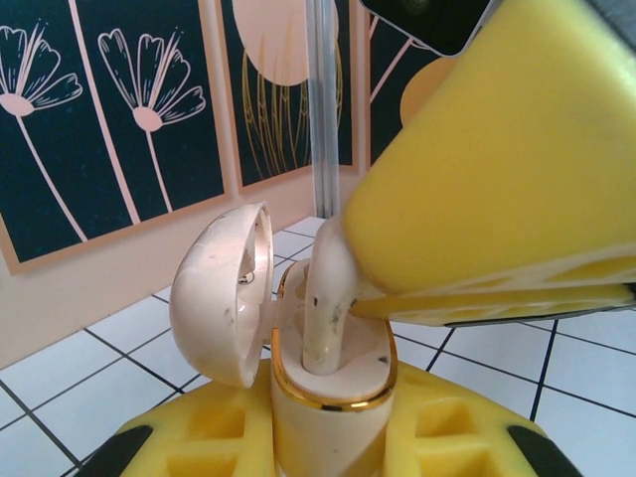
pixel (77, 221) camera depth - 0.478 meters
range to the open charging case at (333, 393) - 0.060 meters
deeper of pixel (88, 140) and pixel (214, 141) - pixel (214, 141)
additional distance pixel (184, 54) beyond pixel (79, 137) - 0.091 meters
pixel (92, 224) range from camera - 0.494 meters
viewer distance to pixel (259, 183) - 0.731 meters
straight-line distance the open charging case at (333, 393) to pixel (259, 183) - 0.692 meters
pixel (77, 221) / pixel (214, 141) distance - 0.239 meters
